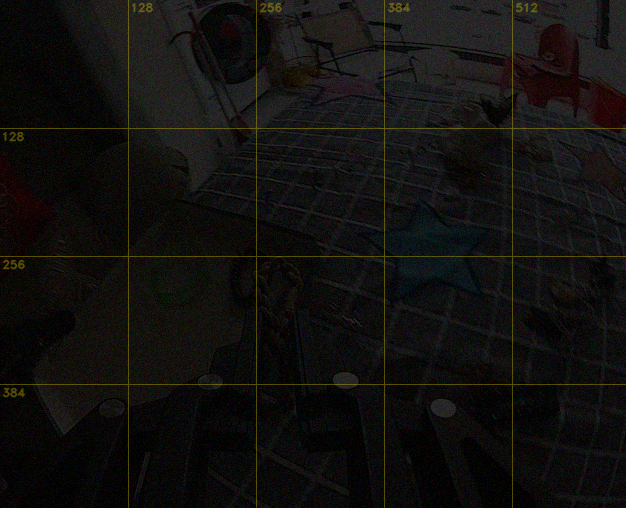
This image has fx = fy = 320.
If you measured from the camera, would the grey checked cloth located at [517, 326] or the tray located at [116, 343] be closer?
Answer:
Depth-wise, of the grey checked cloth located at [517, 326] and the tray located at [116, 343], the nearer is the grey checked cloth.
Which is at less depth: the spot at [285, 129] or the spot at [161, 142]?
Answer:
In the depth comparison of the spot at [285, 129] and the spot at [161, 142], the closer one is the spot at [285, 129].
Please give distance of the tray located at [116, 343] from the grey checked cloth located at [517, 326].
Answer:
Straight-line distance, the tray located at [116, 343] to the grey checked cloth located at [517, 326]: 38.9 cm.
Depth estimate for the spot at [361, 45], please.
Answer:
The spot at [361, 45] is at a depth of 147.0 cm.
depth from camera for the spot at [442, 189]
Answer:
Measured from the camera, the spot at [442, 189] is 34.7 cm away.
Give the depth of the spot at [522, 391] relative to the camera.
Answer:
The spot at [522, 391] has a depth from the camera of 18.7 cm.
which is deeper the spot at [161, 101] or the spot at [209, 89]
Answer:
As for the spot at [161, 101] and the spot at [209, 89], the farther away is the spot at [209, 89].
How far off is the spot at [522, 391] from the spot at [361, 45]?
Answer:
The direct distance between the spot at [361, 45] and the spot at [522, 391] works out to 178.2 cm.
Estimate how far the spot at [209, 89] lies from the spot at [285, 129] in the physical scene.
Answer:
The estimated distance from the spot at [209, 89] to the spot at [285, 129] is 132.2 cm.
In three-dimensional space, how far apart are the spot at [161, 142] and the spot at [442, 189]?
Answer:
The straight-line distance between the spot at [161, 142] and the spot at [442, 189] is 95.8 cm.
